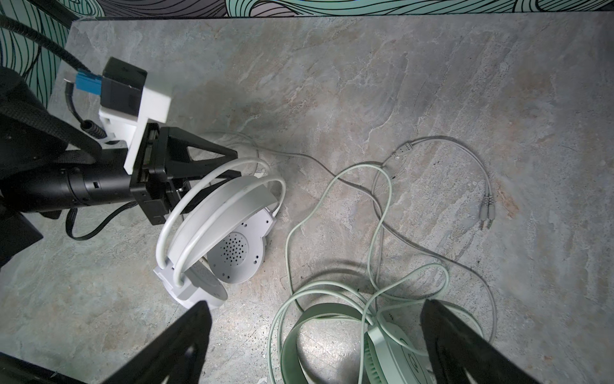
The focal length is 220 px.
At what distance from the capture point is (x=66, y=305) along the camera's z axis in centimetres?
42.9

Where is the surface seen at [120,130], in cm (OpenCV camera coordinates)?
(-19.5, -5.4, 21.4)

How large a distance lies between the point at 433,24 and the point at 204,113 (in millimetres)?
459

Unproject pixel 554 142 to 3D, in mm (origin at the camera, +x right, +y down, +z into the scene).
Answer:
(364, -67, 329)

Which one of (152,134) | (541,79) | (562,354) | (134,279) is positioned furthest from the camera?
(134,279)

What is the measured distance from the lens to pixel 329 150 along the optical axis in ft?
1.26

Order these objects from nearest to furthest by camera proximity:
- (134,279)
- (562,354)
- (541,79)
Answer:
(562,354) → (541,79) → (134,279)

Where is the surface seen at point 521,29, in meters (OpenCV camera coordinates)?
(0.344, -0.251, 0.361)

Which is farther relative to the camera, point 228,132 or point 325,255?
point 228,132

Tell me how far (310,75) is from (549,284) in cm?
48.5

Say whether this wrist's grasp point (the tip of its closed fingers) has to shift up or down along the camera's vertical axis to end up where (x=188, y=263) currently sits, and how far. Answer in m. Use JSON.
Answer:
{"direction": "down", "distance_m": 0.019}

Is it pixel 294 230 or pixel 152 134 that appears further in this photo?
pixel 294 230

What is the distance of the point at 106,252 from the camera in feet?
1.42

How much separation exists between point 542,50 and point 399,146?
270 mm

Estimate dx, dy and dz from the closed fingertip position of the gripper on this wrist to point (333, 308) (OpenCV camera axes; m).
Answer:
(0.026, 0.110, 0.217)

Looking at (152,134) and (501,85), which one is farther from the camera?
(501,85)

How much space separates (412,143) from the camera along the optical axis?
359mm

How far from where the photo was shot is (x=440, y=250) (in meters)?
0.33

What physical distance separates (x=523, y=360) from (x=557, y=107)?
0.35 m

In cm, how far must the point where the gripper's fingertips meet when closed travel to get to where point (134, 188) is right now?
21.9

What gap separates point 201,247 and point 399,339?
0.25 metres

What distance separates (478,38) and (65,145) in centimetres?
58.5

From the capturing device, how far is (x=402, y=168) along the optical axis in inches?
14.19

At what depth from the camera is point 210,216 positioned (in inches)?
8.18

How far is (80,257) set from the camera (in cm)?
43.9

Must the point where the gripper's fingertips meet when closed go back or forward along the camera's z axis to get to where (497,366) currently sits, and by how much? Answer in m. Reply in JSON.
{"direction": "back", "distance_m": 0.038}

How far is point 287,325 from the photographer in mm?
354
